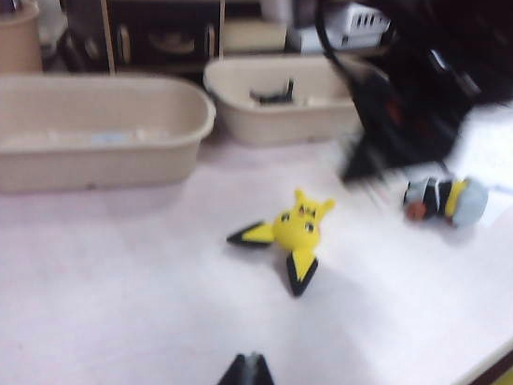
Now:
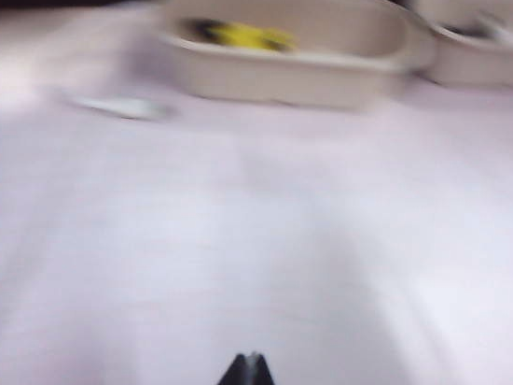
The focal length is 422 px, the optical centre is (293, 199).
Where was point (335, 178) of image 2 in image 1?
[150, 246]
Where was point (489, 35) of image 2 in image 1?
[285, 98]
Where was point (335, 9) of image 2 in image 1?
[138, 95]
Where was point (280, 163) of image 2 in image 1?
[95, 245]
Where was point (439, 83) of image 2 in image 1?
[245, 145]
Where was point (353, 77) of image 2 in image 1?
[154, 154]
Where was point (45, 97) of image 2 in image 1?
out of view
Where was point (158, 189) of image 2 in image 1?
out of view
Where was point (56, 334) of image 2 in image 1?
out of view
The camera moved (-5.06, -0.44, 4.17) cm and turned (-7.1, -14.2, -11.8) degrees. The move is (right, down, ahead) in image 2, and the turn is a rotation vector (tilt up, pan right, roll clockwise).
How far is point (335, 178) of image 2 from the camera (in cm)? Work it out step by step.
Match in image 1: (150, 246)
Lens distortion: small
Corrected for the turn = (150, 246) rotated by (7.1, 14.2, 11.8) degrees = (258, 174)
Disparity in x = 258 − 335 = -77 px
Pixels from centre = 258 − 293 = -35 px
Depth = (focal length × move right − pixels from centre × move ahead) ÷ disparity = (422 × (-5.06) − (-35) × 4.17) ÷ (-77) = (-2135.32 − (-145.95)) ÷ (-77) = -1989.37 ÷ (-77) = 25.8 cm
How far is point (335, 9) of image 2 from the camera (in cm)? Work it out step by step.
Match in image 1: (138, 95)
Lens distortion: small
Corrected for the turn = (138, 95) rotated by (7.1, 14.2, 11.8) degrees = (273, 26)
Disparity in x = 273 − 335 = -62 px
Pixels from centre = 273 − 293 = -20 px
Depth = (focal length × move right − pixels from centre × move ahead) ÷ disparity = (422 × (-5.06) − (-20) × 4.17) ÷ (-62) = (-2135.32 − (-83.4)) ÷ (-62) = -2051.92 ÷ (-62) = 33.1 cm
